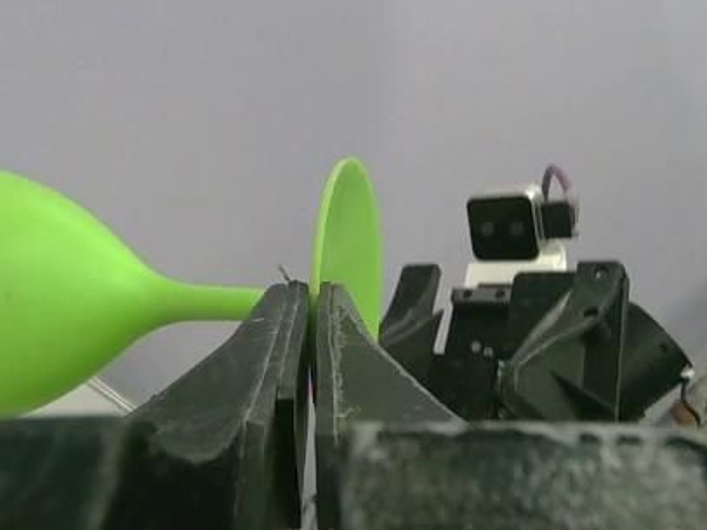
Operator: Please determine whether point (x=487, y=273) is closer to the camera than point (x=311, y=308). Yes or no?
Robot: no
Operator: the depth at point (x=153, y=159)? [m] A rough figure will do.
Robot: 0.84 m
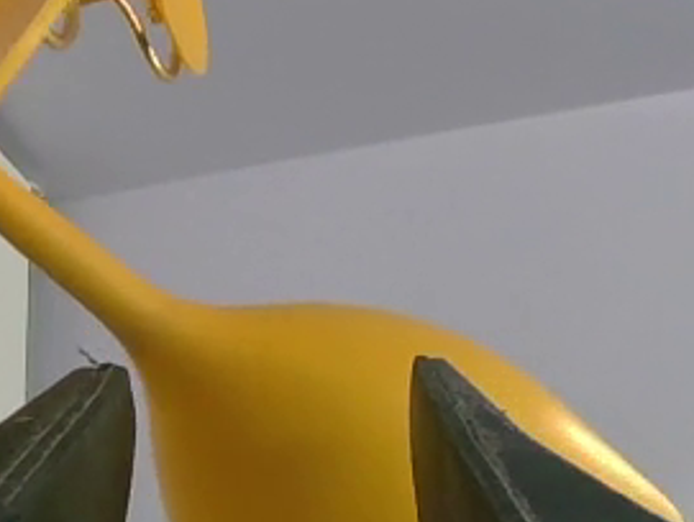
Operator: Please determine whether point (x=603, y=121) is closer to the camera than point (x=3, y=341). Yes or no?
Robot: no
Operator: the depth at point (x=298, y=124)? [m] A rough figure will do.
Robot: 1.07 m
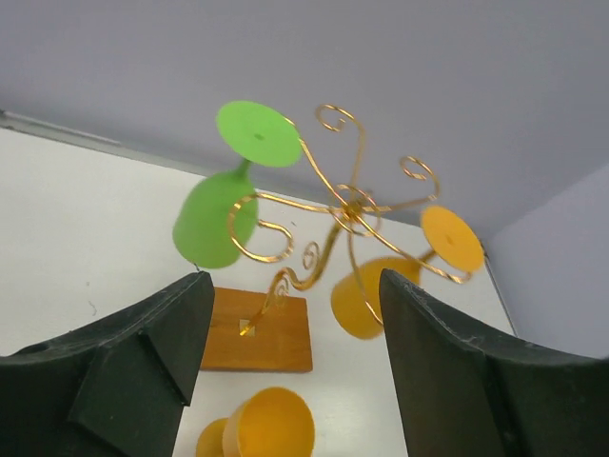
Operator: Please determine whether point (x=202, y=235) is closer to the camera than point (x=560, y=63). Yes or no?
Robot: yes
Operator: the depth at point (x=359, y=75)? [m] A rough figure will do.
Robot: 0.60 m
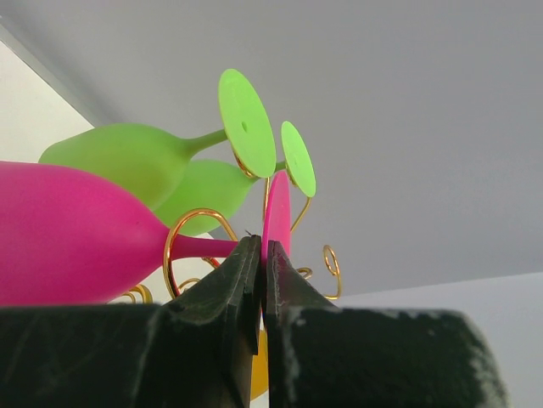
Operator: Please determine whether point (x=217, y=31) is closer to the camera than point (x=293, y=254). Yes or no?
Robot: yes
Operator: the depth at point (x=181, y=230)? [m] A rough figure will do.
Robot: 0.34 m
